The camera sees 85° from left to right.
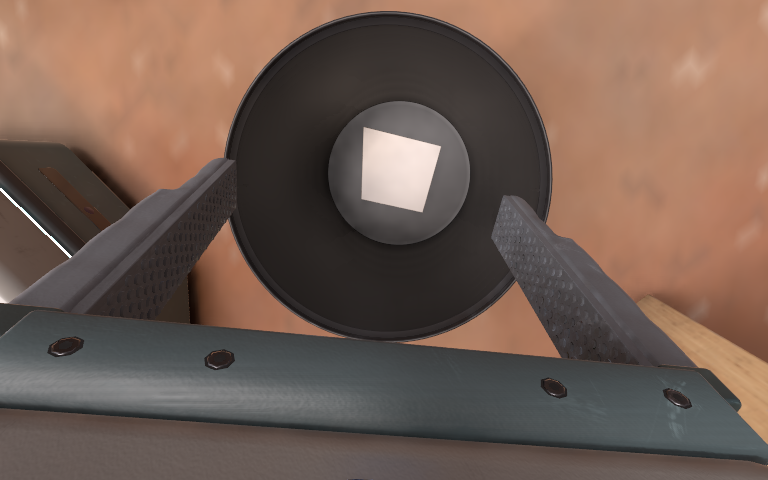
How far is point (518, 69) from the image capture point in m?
0.533

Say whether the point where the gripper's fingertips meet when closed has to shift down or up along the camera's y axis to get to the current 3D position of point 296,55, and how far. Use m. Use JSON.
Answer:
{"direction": "up", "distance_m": 0.113}

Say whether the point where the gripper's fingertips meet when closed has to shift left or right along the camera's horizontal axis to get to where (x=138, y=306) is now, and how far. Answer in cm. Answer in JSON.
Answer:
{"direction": "left", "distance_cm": 6.1}

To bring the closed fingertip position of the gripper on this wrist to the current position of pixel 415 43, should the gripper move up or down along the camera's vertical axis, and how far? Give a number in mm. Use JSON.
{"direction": "up", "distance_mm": 132}

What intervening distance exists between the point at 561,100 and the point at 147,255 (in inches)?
21.35

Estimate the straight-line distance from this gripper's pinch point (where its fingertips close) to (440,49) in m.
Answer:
0.175

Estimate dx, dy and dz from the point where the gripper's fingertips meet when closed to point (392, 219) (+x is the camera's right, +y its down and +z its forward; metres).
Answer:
(0.018, -0.009, 0.371)

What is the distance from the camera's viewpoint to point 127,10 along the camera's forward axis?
0.555 metres

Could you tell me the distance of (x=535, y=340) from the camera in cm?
59.9

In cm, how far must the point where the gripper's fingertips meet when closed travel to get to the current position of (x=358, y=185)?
37.0

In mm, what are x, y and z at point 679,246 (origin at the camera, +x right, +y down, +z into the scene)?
(393, 9, 559)

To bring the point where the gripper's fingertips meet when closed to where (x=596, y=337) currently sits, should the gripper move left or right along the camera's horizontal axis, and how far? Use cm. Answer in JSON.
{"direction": "right", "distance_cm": 6.8}

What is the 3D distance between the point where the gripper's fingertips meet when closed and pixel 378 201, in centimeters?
36.1

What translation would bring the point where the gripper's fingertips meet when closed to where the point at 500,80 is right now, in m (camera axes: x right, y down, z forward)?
(0.090, -0.094, 0.092)

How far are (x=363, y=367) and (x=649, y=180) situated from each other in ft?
1.955

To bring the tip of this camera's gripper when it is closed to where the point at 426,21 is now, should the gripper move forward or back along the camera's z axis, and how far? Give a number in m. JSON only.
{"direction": "forward", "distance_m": 0.078}

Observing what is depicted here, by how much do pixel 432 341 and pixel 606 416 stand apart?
553mm

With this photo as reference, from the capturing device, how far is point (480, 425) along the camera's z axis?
0.215ft

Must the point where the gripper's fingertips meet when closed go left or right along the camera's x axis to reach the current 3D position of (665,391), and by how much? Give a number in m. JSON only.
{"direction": "right", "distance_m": 0.059}

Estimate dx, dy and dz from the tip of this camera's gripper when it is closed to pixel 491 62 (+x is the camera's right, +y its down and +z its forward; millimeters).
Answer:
(81, -103, 83)
